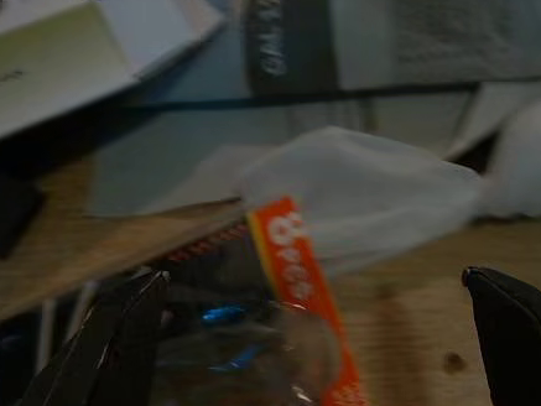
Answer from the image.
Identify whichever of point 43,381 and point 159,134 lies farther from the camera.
Ranking point 43,381 and point 159,134 by depth, the farther comes out as point 159,134.

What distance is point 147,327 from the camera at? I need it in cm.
Relative to the camera, point 147,327 sits at a depth of 9.5 cm.

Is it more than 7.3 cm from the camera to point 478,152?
yes

